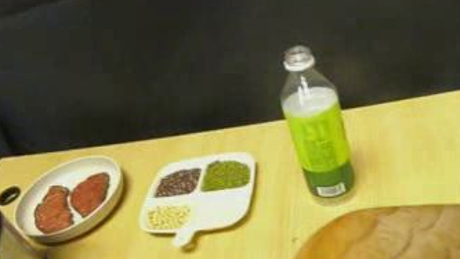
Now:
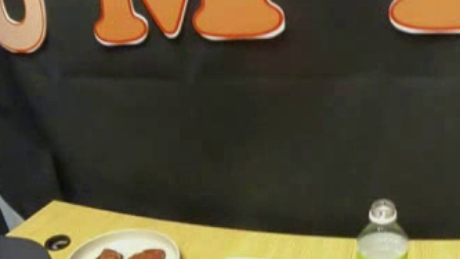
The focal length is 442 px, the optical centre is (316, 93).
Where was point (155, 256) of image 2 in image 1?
[99, 181]
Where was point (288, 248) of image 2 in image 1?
[229, 141]
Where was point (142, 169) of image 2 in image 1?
[74, 98]
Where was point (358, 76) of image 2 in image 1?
out of view
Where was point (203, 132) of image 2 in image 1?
[120, 42]
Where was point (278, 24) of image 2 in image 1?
out of view
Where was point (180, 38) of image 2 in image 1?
out of view
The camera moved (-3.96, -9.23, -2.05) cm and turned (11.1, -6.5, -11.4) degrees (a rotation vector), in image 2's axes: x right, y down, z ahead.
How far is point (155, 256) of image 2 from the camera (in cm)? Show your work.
In image 1: (99, 181)
Lens distortion: too large to triangulate
Depth by eye ≈ 65.2 cm
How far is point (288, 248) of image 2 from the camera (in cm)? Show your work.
In image 1: (229, 141)
Lens distortion: too large to triangulate
Depth by eye ≈ 68.9 cm
